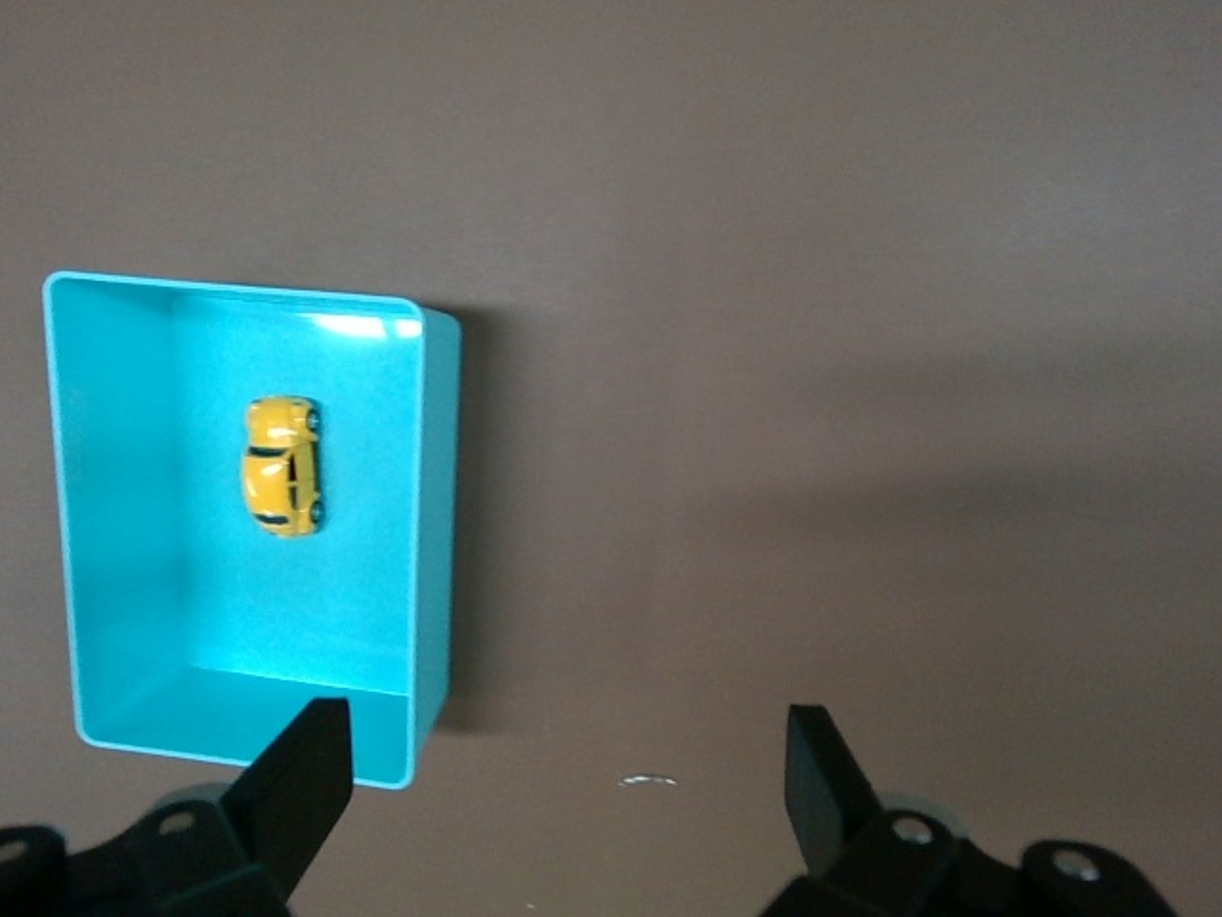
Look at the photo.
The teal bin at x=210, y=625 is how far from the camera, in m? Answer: Somewhere near 0.596 m.
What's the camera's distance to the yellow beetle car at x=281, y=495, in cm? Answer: Looks like 53.1 cm.
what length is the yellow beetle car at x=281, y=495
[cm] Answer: I make the yellow beetle car at x=281, y=495 about 10.2 cm.
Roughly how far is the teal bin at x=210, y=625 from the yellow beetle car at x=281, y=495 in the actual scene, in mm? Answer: That's roughly 154 mm.
